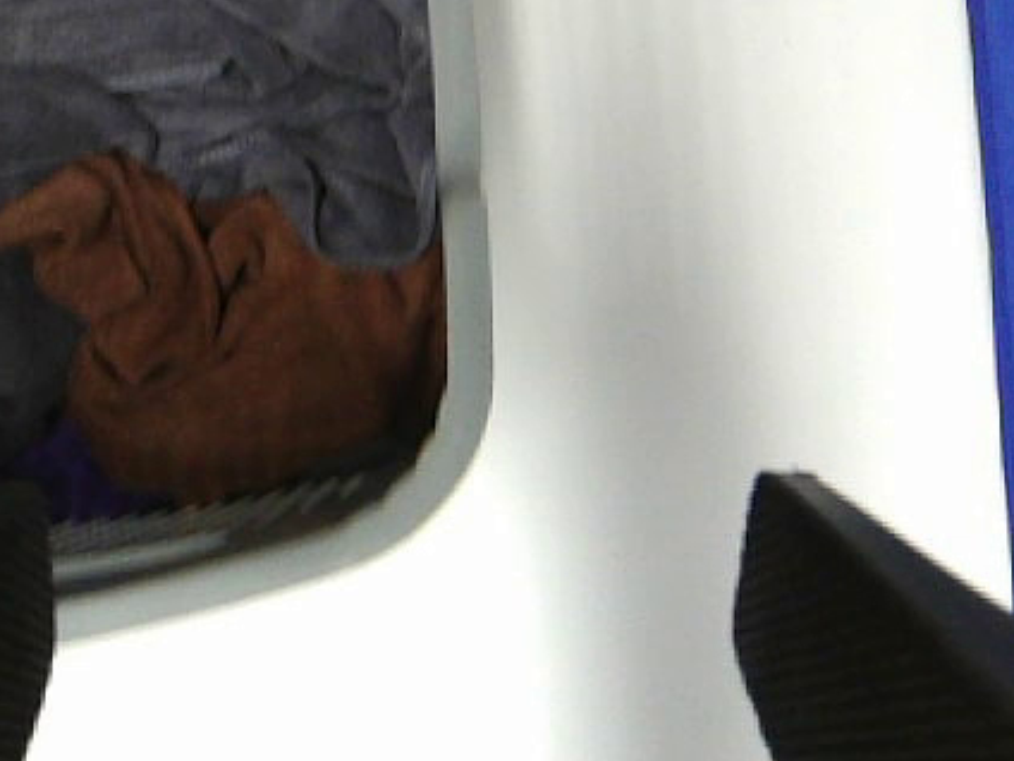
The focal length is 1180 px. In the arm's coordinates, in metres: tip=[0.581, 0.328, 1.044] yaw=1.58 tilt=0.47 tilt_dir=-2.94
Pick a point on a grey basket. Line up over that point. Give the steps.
Grey basket: at (457, 331)
Where the gripper would land: (438, 466)
Offset right in the picture ≈ 0.003 m
Offset up in the picture ≈ 0.028 m
Picture right, in the arm's axes = (cos(yaw), sin(yaw)) = (cos(1.58), sin(1.58)) = (-0.009, 1.000)
Picture up, in the arm's axes = (-sin(yaw), cos(yaw)) = (-1.000, -0.009)
Move = offset right × picture right + offset up × picture up = 0.003 × (-0.009, 1.000) + 0.028 × (-1.000, -0.009) = (-0.028, 0.003) m
Goal = tip + move = (0.581, 0.328) + (-0.028, 0.003) = (0.553, 0.331) m
Distance to move = √((-0.028)² + 0.003²) = 0.028 m
Lined up to begin with (within 0.02 m)? 0.028 ≥ 0.02, so no
